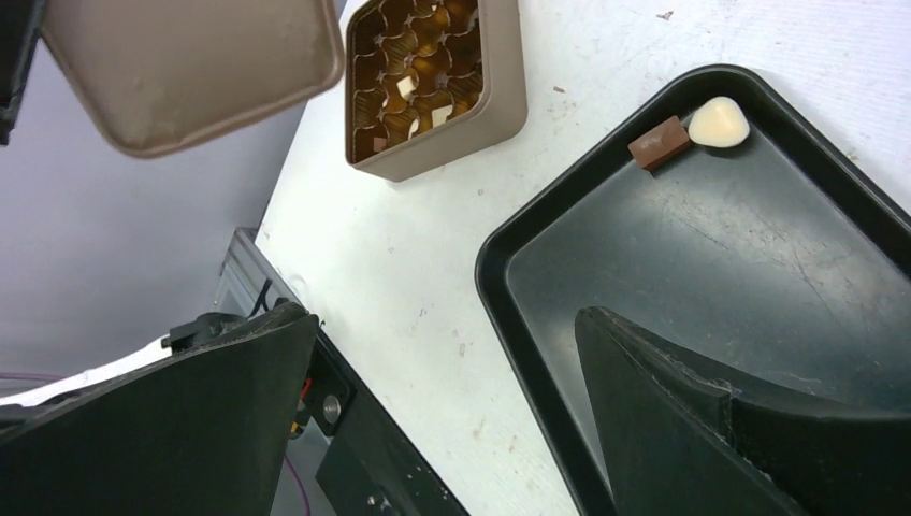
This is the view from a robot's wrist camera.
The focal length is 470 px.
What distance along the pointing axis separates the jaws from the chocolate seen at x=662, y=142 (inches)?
The approach depth from the fingertips to the chocolate seen at x=662, y=142 is about 7.0 inches.
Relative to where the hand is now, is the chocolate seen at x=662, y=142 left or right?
In this image, the chocolate seen at x=662, y=142 sits on the gripper's right.
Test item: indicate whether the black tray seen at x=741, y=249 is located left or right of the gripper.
With the gripper as reference, the black tray seen at x=741, y=249 sits to the right.
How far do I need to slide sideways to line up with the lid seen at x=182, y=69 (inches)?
Compared with the fingertips, the lid seen at x=182, y=69 sits off to the side by 6.5 inches to the left.
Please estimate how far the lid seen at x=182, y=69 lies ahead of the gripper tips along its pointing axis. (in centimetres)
Along where the gripper points, the separation between its tips and the lid seen at x=182, y=69 is 19.5 centimetres.
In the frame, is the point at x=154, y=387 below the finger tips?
Yes.
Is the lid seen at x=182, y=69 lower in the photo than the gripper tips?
No.
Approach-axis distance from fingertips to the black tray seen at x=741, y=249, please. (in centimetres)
The gripper's remaining advance to be level with the black tray seen at x=741, y=249 is 10.6 centimetres.
